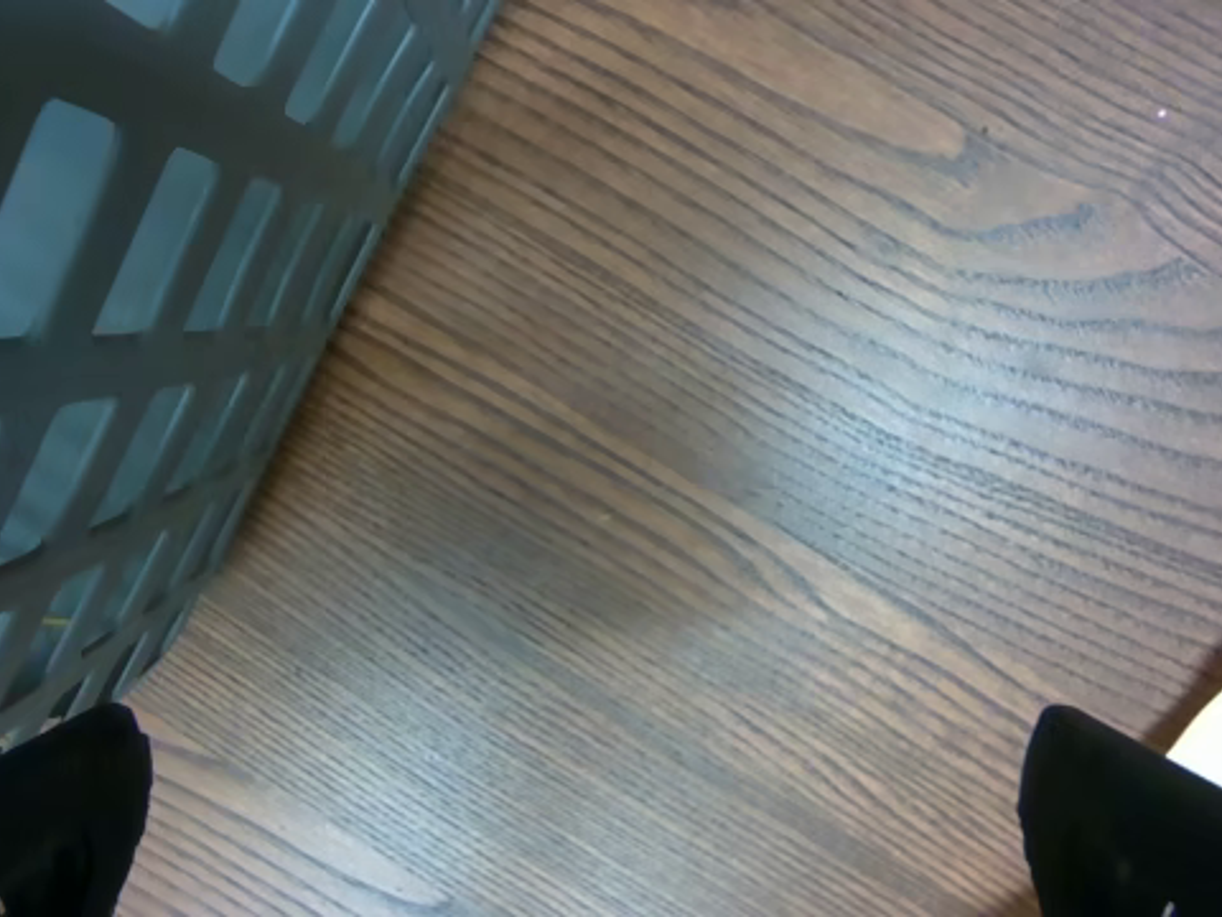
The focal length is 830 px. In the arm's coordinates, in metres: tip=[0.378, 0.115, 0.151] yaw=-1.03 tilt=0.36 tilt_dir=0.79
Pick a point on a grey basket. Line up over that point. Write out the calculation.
Grey basket: pixel (115, 258)
Spot straight below the gripper: (619, 516)
Error right in the picture ~ -0.059 m
Error up in the picture ~ 0.057 m
Picture right, in the arm's axes = (cos(yaw), sin(yaw)) = (cos(-1.03), sin(-1.03)) = (0.515, -0.857)
Picture up, in the arm's axes = (-sin(yaw), cos(yaw)) = (0.857, 0.515)
Move = error right * picture right + error up * picture up = -0.059 * (0.515, -0.857) + 0.057 * (0.857, 0.515) = (0.018, 0.080) m
New position = tip + move = (0.378, 0.115) + (0.018, 0.080) = (0.396, 0.195) m
Distance to move = sqrt(0.018**2 + 0.080**2) = 0.082 m
Lined up before the move (within 0.02 m)? 0.082 >= 0.02, so no
